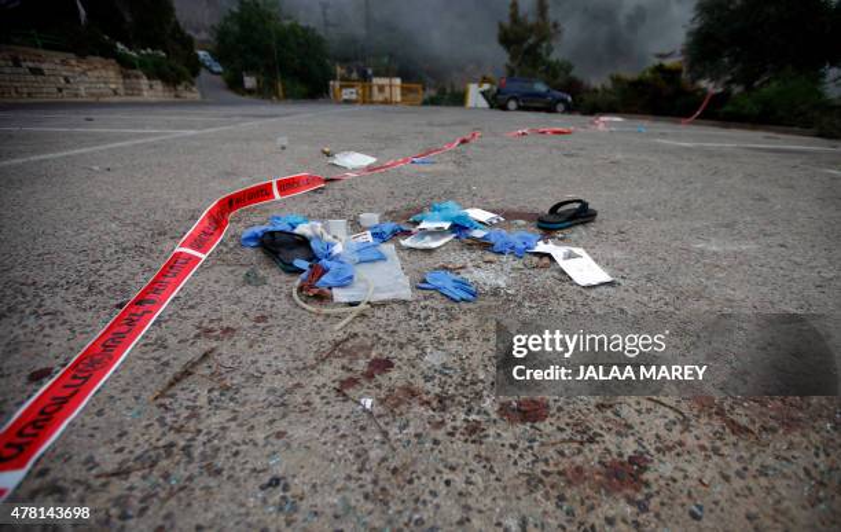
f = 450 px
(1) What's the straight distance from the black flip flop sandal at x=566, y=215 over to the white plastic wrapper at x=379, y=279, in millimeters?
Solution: Roughly 759 millimeters
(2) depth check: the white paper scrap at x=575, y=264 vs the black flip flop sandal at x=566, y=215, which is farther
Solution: The black flip flop sandal
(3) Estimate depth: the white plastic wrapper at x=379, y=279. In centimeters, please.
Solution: Roughly 118.6 centimeters
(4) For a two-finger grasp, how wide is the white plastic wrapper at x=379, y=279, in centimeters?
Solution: Roughly 19.1 centimeters
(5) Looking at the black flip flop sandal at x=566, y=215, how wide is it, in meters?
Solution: Roughly 0.088 meters
